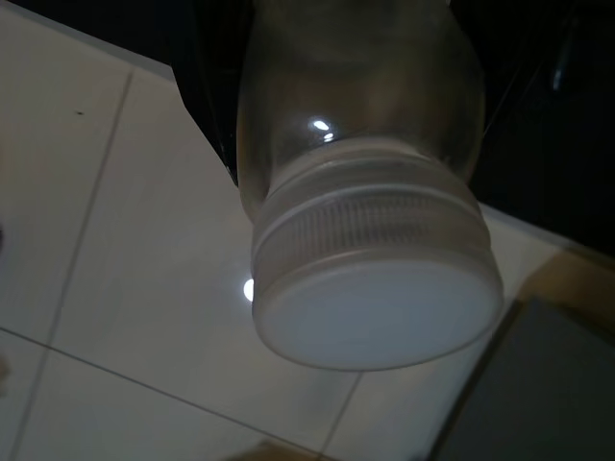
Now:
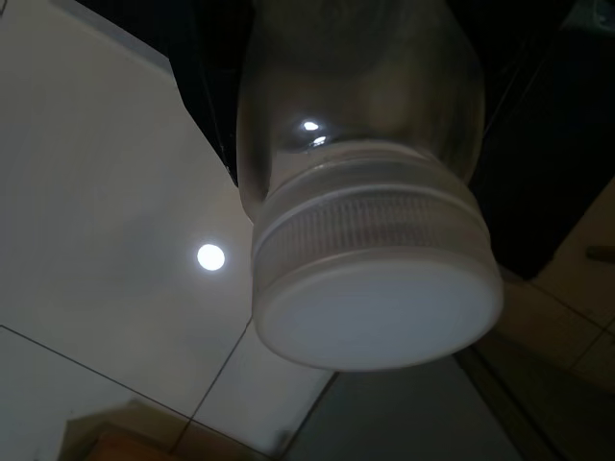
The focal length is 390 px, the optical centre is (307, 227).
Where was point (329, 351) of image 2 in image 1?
on the gripper
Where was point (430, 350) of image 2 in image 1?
on the gripper
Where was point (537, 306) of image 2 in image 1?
hidden
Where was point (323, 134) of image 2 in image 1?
moved
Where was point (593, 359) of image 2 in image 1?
hidden
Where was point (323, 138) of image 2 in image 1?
moved
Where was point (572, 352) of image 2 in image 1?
hidden
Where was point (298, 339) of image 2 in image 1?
on the gripper
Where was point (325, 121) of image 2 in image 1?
moved
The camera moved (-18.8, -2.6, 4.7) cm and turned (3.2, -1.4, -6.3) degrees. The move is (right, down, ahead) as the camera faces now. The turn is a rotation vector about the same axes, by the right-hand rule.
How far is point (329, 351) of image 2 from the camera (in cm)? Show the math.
Match in image 1: it moves with the camera, so can't triangulate
Depth by eye ≈ 7.5 cm
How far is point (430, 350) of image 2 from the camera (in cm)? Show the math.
Match in image 1: it moves with the camera, so can't triangulate
Depth by eye ≈ 7.6 cm
